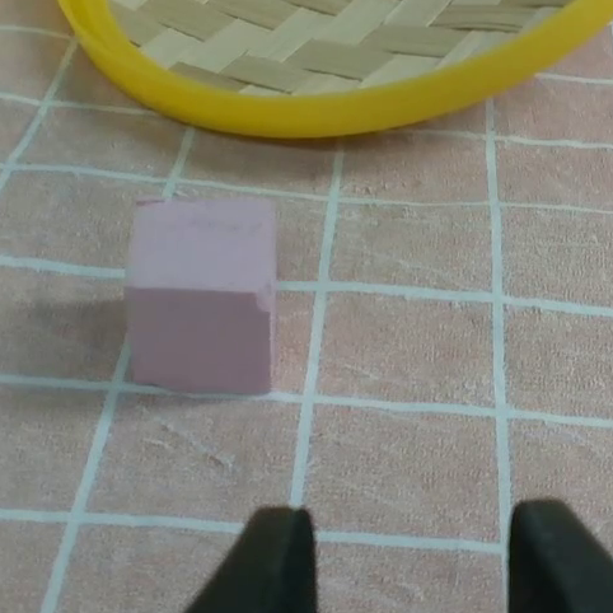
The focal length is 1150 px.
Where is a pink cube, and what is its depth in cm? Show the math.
Pixel: (201, 272)
Opposite edges: (200, 200), (200, 392)
Apparent size = 392 - 200 = 192 px
Actual size ≈ 4.8 cm
Depth = focal length × actual size / apparent size = 1150 × 4.8 / 192 = 28.8 cm
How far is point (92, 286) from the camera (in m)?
0.314
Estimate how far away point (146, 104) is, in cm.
37.4
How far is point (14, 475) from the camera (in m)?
0.266
